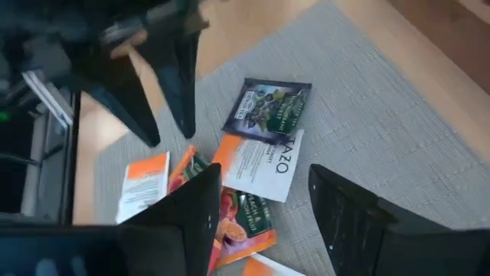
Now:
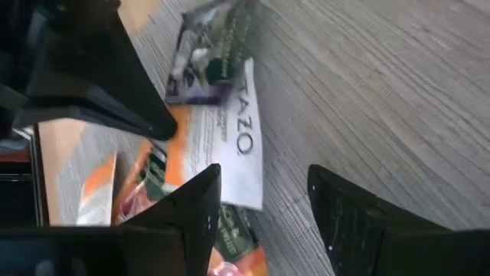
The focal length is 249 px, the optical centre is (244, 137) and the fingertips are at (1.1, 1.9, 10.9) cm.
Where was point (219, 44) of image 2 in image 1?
[280, 111]
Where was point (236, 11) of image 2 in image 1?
[293, 96]
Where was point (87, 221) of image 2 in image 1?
[134, 198]
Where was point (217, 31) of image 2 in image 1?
[276, 101]
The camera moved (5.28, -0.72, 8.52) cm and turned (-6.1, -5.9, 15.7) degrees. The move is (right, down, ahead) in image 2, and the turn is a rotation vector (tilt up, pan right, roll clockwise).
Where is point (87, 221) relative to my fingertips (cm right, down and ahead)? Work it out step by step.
In image 1: (134, 198)
Lens distortion: small
Without the rotation = (134, 198) rotated by (6.1, 5.9, -15.7) degrees = (181, 191)
Parallax in x = 181 − 87 = 94 px
Pixels from centre = 181 − 244 = -63 px
Depth = (focal length × move right − pixels from centre × move ahead) ÷ parallax = (249 × 5.28 − (-63) × 8.52) ÷ 94 = (1314.72 − (-536.76)) ÷ 94 = 1851.48 ÷ 94 = 19.7 cm
Right of the camera = (x − centre x) × depth ÷ focal length = (87 − 244) × 19.7 ÷ 249 = -12.4 cm
Down from the camera = (y − centre y) × depth ÷ focal length = (221 − 137) × 19.7 ÷ 249 = 6.6 cm
Offset = (right, down, depth) − fingertips = (-12.4, 6.6, 19.7) − (1.1, 1.9, 10.9) = (-13.5, 4.7, 8.8) cm
If I closed now, would that point be between the fingertips? no
